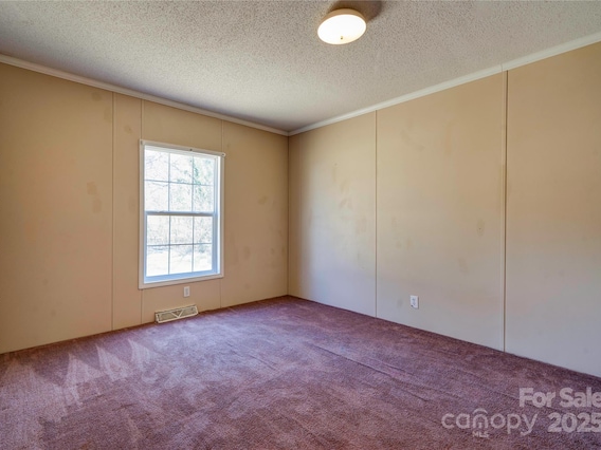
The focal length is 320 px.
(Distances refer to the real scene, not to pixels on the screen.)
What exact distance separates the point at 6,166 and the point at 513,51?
14.9ft

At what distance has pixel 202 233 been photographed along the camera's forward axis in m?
4.32

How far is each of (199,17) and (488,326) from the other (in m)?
3.65

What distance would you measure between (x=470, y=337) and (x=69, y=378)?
3.58m

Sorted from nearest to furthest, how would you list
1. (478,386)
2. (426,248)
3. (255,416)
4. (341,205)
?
1. (255,416)
2. (478,386)
3. (426,248)
4. (341,205)

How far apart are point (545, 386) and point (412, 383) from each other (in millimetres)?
966

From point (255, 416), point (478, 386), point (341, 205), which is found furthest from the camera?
point (341, 205)

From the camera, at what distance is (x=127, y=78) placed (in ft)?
10.7

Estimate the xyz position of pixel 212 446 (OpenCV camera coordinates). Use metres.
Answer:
(-0.49, 1.22, 1.77)

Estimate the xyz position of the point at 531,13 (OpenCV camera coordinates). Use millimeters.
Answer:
(1607, -1478, 2320)

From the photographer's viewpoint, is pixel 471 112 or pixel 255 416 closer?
pixel 255 416

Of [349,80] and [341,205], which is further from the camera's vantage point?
[341,205]

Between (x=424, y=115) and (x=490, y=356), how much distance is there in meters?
2.51

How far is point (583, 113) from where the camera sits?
2678 millimetres

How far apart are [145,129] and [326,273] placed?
9.89 ft

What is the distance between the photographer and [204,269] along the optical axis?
437 cm

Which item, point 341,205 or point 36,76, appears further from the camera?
point 341,205

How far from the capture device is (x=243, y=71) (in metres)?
3.13

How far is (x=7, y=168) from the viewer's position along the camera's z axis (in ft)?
9.30

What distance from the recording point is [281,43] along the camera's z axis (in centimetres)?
265

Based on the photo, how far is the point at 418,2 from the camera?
2.19 metres

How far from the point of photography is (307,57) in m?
2.88

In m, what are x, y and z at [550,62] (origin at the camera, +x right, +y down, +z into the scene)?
(2.11, -1.38, 2.82)
